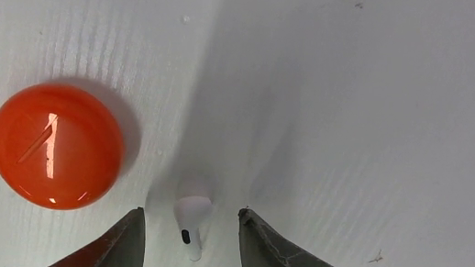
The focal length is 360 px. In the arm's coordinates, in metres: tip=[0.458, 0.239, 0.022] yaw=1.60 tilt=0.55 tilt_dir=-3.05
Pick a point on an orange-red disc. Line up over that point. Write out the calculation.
Orange-red disc: pixel (56, 141)
Going straight down, the gripper lands at: (192, 209)
Offset right in the image ≈ -0.048 m
Offset up in the image ≈ 0.034 m
Image right, in the arm's axes = (cos(yaw), sin(yaw)) = (cos(1.60), sin(1.60)) = (-0.029, 1.000)
Image up, in the arm's axes = (-sin(yaw), cos(yaw)) = (-1.000, -0.029)
Move = offset right × image right + offset up × image up = -0.048 × (-0.029, 1.000) + 0.034 × (-1.000, -0.029) = (-0.033, -0.049) m
New position = tip + move = (0.458, 0.239) + (-0.033, -0.049) = (0.425, 0.190) m
Distance to move = √((-0.033)² + (-0.049)²) = 0.059 m
Lined up before the move (within 0.02 m)? 0.059 ≥ 0.02, so no
